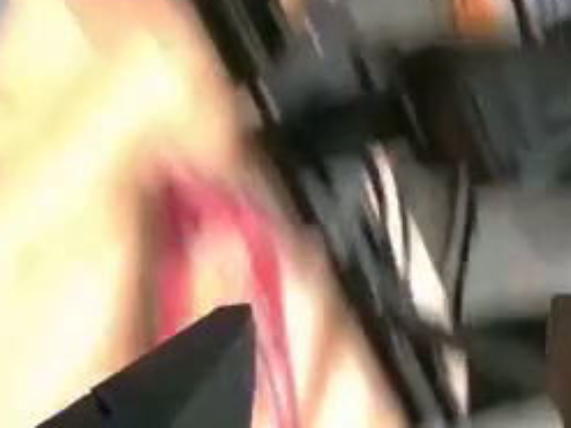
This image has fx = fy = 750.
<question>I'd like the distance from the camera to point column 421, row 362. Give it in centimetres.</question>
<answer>Approximately 56.3 centimeters.</answer>
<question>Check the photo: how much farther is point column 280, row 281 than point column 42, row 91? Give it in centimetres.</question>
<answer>Approximately 12.0 centimeters.</answer>
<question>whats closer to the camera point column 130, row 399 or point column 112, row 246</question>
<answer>Point column 130, row 399.</answer>
